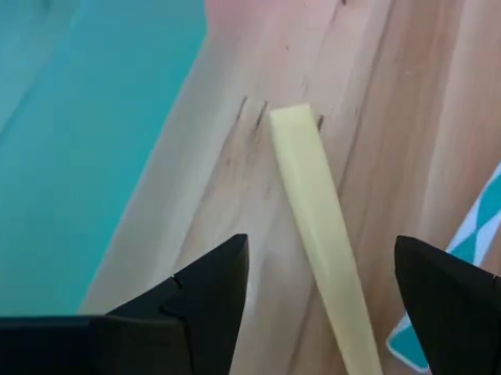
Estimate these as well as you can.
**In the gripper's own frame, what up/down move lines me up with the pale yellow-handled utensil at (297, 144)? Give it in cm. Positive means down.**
-2.7

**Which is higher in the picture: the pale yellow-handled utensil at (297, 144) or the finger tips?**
the pale yellow-handled utensil at (297, 144)

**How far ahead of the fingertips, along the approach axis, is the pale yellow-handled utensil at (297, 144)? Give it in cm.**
3.7

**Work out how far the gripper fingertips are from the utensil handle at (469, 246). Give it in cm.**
5.7

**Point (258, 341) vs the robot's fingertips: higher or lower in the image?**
lower

